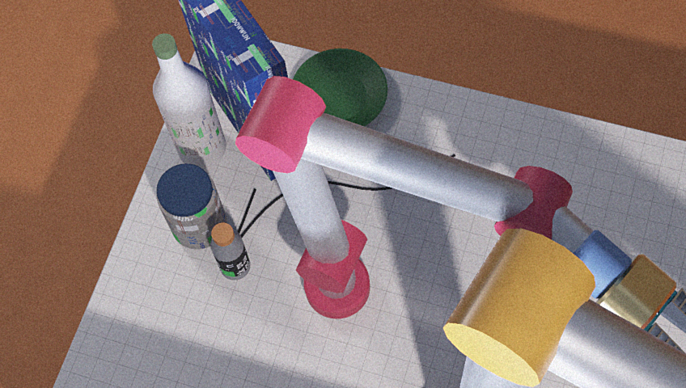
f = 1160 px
Q1. What is the depth value of the bottle at pixel (187, 107) (metres)? Digits only.
A1. 1.60

Q2. From where the camera stands, is the spot at (345, 90) or the box at pixel (232, 55) closer?
A2. box at pixel (232, 55)

Q3. Give me the depth of the plate at pixel (346, 84). Give it in metres. Digits only.
A3. 1.82

Q4. How far does the camera sit from the jar at pixel (190, 204) (metres)? Digits only.
A4. 1.60

Q5. How far is the box at pixel (232, 55) from the jar at pixel (190, 204) (metres)? Digits only.
A5. 0.23

Q6. In this image, is the spot at (678, 212) over 4 m away from the camera? Write 1 for yes and 0 for no.
A6. 0

Q7. Which lies at a shorter distance from the camera: the spot at (595, 215) or the spot at (573, 250)?
A7. spot at (573, 250)

Q8. Which is farther away in this picture, the spot at (603, 19) or the spot at (70, 370)?
A8. spot at (603, 19)

